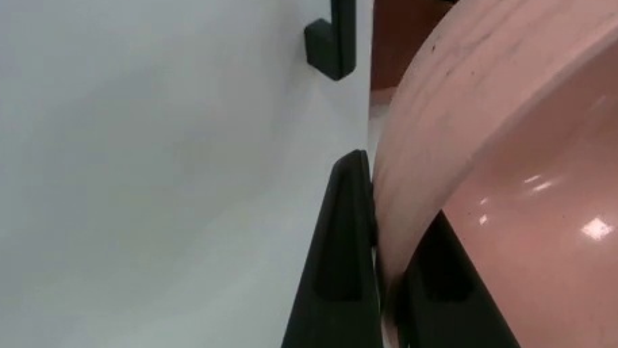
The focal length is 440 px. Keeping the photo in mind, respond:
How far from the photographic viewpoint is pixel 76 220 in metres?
0.161

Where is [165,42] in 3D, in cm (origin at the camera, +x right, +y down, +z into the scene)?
(-4.5, -4.1, 14.5)

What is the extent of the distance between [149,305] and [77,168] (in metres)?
0.097

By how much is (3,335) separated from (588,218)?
0.713ft

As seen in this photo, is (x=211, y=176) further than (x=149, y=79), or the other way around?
(x=211, y=176)

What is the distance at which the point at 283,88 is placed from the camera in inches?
7.82

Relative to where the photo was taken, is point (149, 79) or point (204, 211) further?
point (204, 211)

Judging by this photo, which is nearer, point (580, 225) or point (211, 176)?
point (580, 225)

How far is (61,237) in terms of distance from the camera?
0.161 meters

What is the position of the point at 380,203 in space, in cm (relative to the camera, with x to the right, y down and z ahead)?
(1.5, 0.6, 9.3)

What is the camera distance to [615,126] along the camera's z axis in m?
0.136

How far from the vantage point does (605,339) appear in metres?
0.142

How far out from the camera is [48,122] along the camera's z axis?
0.439 feet

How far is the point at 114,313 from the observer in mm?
206

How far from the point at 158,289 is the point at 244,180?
6.8cm

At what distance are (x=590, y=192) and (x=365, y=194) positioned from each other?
0.098 meters

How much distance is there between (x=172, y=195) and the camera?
0.621ft

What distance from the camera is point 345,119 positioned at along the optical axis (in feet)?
0.826

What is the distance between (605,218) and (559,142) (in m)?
0.034

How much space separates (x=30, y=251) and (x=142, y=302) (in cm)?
7.2

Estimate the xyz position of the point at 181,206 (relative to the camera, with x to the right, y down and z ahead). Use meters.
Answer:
(-0.055, 0.014, 0.197)
